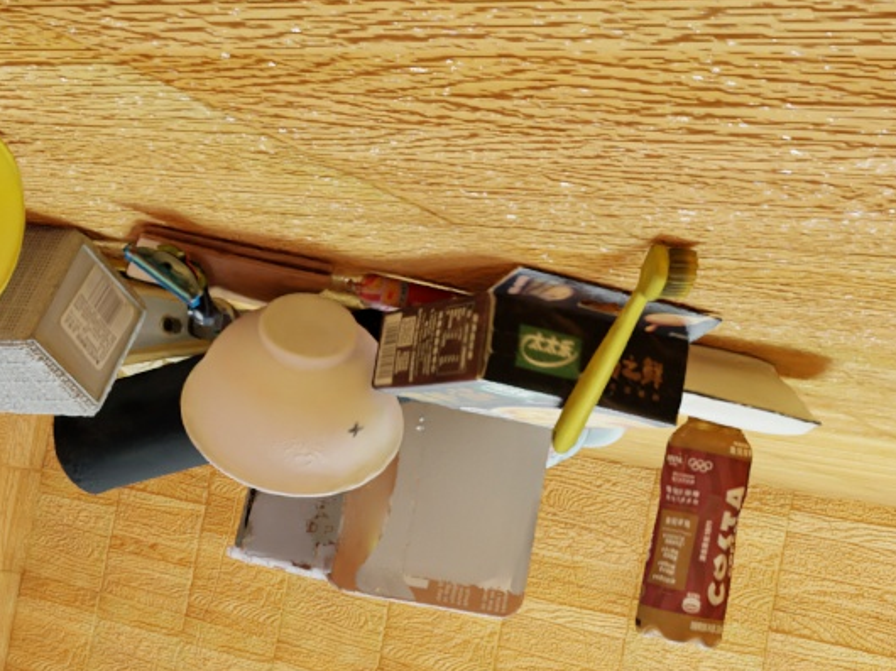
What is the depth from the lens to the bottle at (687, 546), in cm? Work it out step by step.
Edges: (713, 422), (676, 641)
Actual size parallel to the image plane ~ 15.0 cm
Apparent size = sqrt((713 - 676)**2 + (641 - 422)**2) = 222 px
Focal length ~ 1550 px
Distance from the camera = focal length * actual size / apparent size = 1550 * 15.0 / 222 = 104.7 cm
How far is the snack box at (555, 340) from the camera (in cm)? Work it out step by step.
Edges: (383, 318), (686, 376)
Actual size parallel to the image plane ~ 14.7 cm
Apparent size = sqrt((686 - 383)**2 + (376 - 318)**2) = 309 px
Distance from the camera = focal length * actual size / apparent size = 1550 * 14.7 / 309 = 73.7 cm
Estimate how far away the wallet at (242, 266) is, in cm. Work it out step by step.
Edges: (128, 239), (331, 282)
Actual size parallel to the image plane ~ 11.0 cm
Apparent size = sqrt((331 - 128)**2 + (282 - 239)**2) = 208 px
Distance from the camera = focal length * actual size / apparent size = 1550 * 11.0 / 208 = 82.0 cm
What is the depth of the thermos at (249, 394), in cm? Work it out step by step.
Edges: (77, 486), (375, 337)
Actual size parallel to the image plane ~ 20.3 cm
Apparent size = sqrt((375 - 77)**2 + (486 - 337)**2) = 333 px
Distance from the camera = focal length * actual size / apparent size = 1550 * 20.3 / 333 = 94.5 cm
